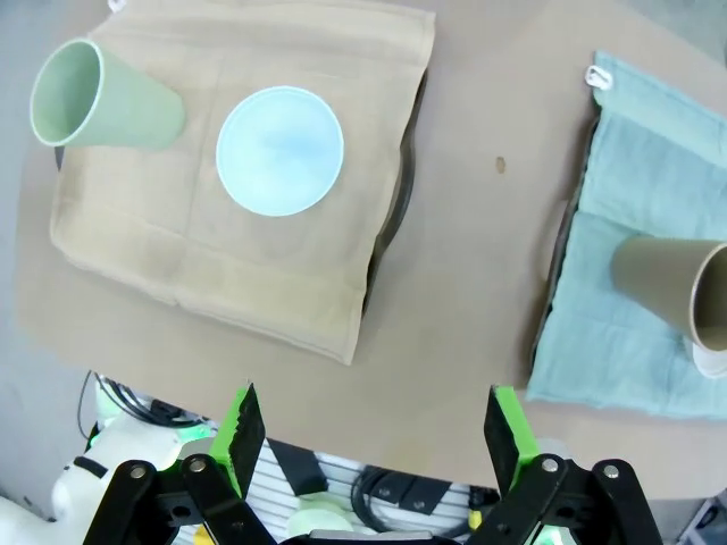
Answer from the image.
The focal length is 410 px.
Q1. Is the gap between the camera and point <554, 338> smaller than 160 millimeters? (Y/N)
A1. N.

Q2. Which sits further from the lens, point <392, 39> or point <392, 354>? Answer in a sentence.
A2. The more distant is point <392, 354>.

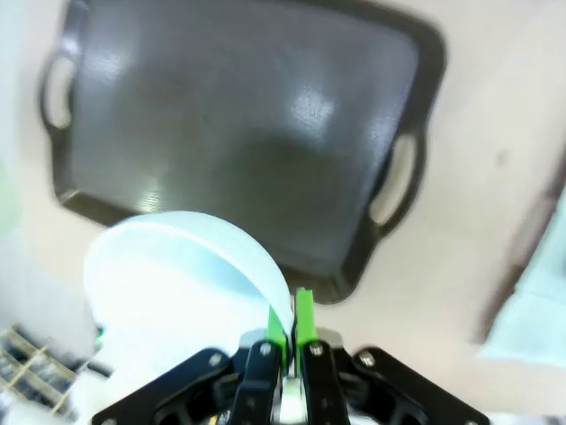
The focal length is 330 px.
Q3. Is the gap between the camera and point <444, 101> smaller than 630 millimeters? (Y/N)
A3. Y.

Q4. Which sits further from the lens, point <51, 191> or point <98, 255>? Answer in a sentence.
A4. The more distant is point <51, 191>.

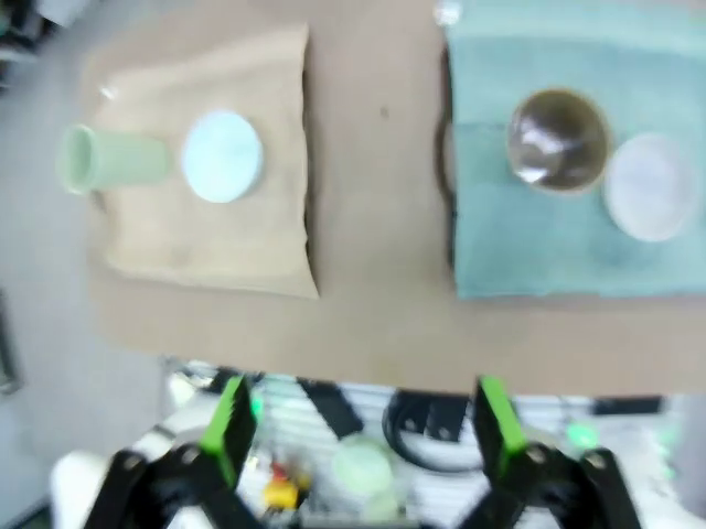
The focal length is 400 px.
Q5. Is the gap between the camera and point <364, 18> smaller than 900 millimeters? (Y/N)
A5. Y.

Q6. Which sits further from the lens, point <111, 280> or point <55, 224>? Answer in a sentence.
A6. The more distant is point <55, 224>.

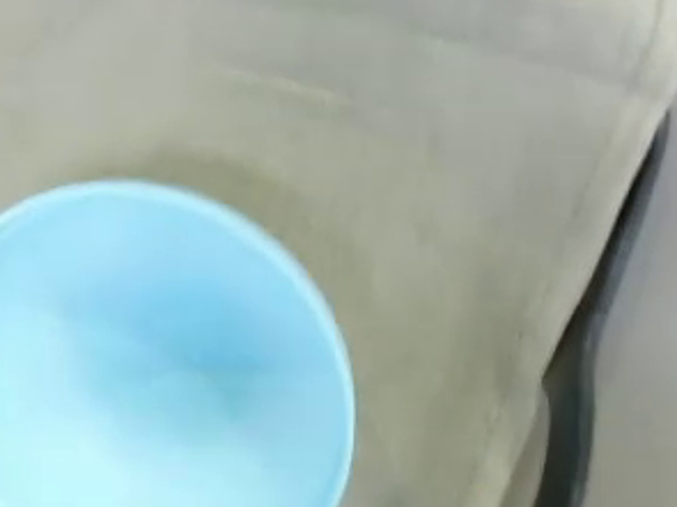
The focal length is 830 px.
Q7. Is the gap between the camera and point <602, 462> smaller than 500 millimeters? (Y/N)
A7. Y.

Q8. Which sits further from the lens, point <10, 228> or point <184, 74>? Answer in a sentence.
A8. The more distant is point <184, 74>.

